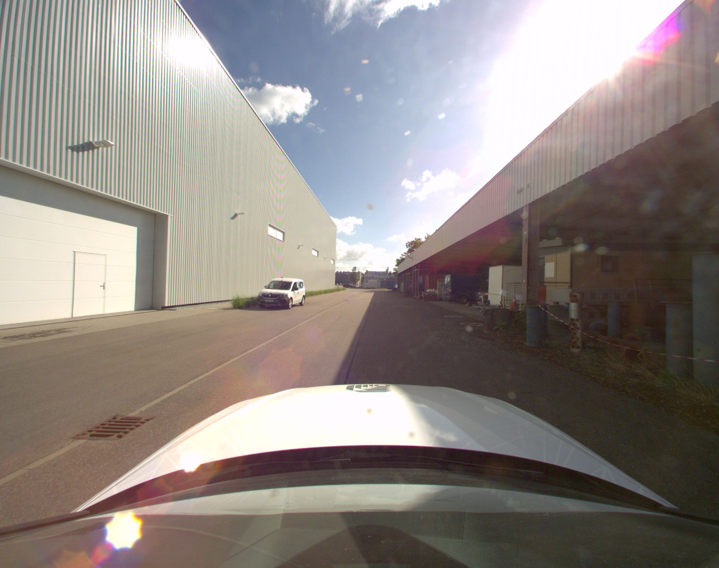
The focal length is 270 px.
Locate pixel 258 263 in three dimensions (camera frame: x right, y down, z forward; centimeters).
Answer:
(-872, -153, 2210)

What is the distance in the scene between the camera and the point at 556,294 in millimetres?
7189

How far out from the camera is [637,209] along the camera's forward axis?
1209 cm

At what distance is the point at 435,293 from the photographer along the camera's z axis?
2411 cm

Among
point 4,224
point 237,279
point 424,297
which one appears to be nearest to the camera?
point 4,224

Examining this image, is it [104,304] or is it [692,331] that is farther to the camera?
[104,304]

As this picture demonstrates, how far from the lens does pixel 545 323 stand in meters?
7.70

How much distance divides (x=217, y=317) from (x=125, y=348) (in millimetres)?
5112

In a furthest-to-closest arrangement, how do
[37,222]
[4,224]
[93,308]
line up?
[93,308] > [37,222] > [4,224]

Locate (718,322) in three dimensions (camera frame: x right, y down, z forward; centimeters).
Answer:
(558, 62, 424)

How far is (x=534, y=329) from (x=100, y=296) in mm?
14613

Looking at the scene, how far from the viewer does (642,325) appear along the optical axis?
5.88 metres

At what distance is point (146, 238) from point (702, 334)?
17134mm

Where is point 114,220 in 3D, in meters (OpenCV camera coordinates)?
(-9.93, -2.41, 10.68)

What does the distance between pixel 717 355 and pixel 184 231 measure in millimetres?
17758

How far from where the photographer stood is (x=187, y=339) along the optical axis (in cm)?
725

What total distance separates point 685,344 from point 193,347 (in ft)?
31.1

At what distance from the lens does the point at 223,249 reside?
1709 centimetres

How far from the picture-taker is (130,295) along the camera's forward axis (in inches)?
451

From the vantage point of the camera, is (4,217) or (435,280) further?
(435,280)

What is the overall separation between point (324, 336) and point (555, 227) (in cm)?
1503

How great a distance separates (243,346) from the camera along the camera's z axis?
6.81 m

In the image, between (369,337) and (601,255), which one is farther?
(601,255)
